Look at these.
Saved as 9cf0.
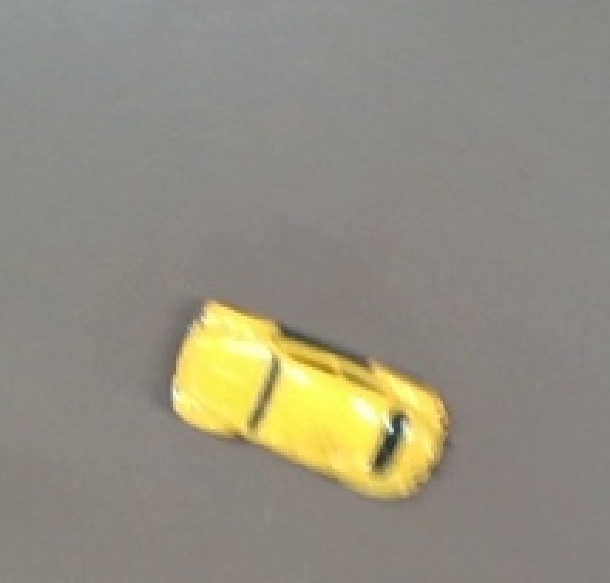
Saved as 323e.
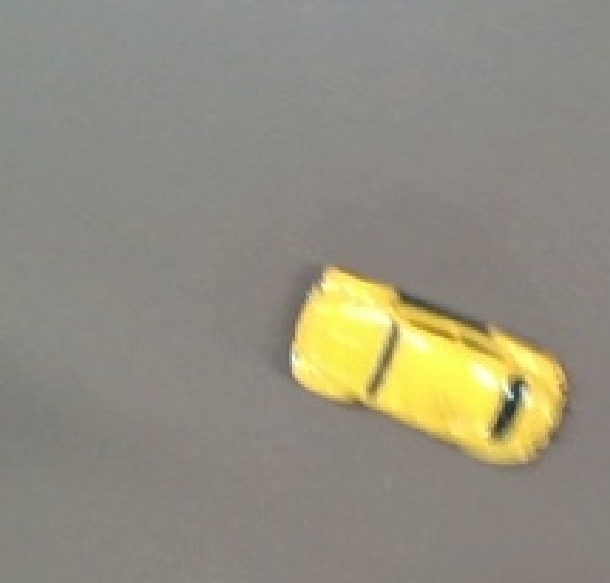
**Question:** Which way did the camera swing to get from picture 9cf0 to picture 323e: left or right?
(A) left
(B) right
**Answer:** A

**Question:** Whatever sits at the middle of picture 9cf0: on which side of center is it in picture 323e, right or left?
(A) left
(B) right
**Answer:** B

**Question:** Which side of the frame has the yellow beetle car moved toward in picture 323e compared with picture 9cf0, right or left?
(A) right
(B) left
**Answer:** A

